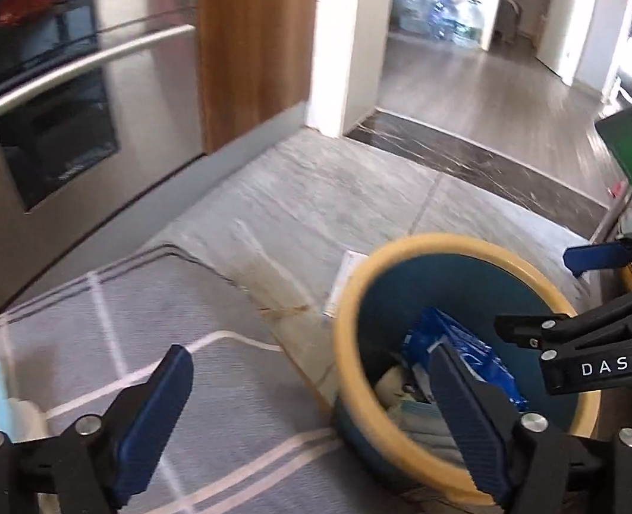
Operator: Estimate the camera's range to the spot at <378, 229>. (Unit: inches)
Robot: 30.5in
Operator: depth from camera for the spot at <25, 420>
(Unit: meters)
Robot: 0.212m
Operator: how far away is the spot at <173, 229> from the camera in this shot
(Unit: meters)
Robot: 0.729m
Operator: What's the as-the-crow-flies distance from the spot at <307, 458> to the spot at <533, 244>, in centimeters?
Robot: 79.5cm
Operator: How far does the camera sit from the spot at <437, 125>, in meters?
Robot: 1.208m
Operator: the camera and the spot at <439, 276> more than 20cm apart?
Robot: yes
